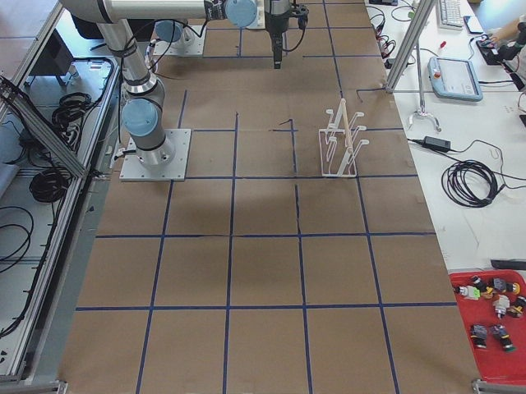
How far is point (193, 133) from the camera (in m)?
1.29
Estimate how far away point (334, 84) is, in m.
1.44
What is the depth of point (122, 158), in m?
1.22
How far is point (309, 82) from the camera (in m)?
1.45
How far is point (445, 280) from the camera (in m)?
0.98
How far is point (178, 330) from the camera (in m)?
0.92
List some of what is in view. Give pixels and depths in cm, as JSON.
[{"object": "coiled black cable", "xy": [469, 182], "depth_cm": 124.3}, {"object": "black power adapter", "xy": [430, 141], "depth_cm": 133.9}, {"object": "metal grabber tool", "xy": [422, 112], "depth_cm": 143.3}, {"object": "white keyboard", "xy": [448, 17], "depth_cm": 176.2}, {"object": "white wire cup rack", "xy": [340, 145], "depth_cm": 123.4}, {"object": "red parts tray", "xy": [486, 298], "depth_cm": 100.8}]
